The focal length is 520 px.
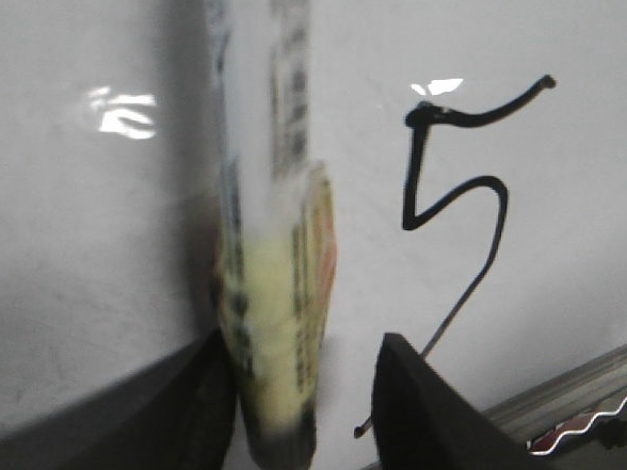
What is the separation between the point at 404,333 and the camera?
14.1 cm

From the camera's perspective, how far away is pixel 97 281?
3.47 inches

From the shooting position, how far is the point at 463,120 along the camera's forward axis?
0.376ft

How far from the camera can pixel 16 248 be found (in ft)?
0.261

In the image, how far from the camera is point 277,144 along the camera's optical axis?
8.4 cm

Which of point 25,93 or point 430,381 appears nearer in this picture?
point 25,93

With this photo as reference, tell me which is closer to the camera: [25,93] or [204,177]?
[25,93]

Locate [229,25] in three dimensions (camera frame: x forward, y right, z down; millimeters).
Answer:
(77, -12, -31)

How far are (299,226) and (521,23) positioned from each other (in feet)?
0.219

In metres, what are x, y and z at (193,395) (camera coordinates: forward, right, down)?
(0.084, -0.019, 0.026)

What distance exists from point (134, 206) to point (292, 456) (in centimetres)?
5.7

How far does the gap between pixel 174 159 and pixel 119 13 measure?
25 mm

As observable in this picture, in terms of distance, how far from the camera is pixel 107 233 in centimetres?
8.6

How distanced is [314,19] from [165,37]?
0.025 m

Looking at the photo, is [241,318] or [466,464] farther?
[241,318]

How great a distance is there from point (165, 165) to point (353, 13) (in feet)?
0.135

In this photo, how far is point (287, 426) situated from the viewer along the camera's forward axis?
101 millimetres

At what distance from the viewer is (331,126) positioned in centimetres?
9.8

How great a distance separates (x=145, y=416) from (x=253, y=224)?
0.108 feet

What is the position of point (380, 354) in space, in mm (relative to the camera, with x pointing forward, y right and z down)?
(111, 14, 25)

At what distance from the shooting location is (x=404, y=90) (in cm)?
10.1
